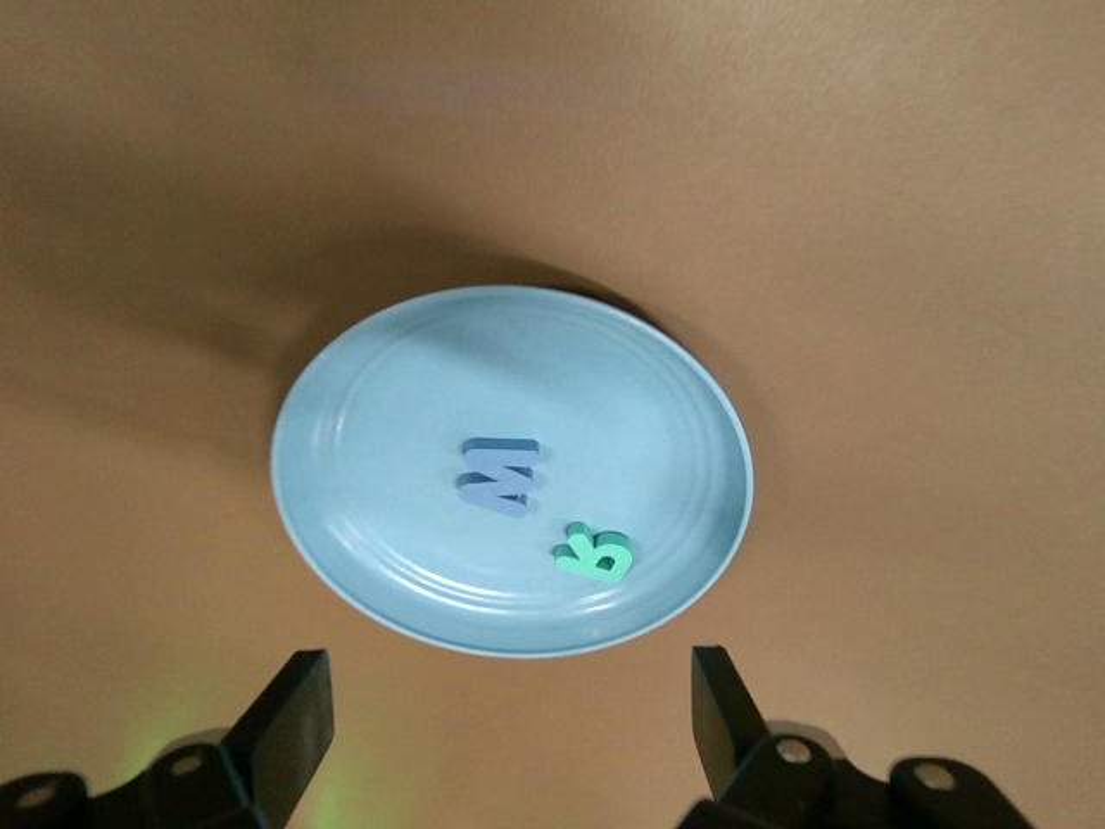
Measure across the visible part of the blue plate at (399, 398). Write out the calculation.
Physical span: about 19.2 cm
Edges: (271, 471), (751, 471)
Apparent span = 751 - 271 = 480 px
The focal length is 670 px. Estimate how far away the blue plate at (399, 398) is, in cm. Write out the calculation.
Distance = focal length * physical span / apparent span = 670 * 19.2 / 480 = 26.8 cm
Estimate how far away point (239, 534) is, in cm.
32.3
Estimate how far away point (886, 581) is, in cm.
33.3
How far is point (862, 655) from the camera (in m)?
0.366
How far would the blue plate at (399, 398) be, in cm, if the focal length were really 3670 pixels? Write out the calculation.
Distance = focal length * physical span / apparent span = 3670 * 19.2 / 480 = 146.8 cm
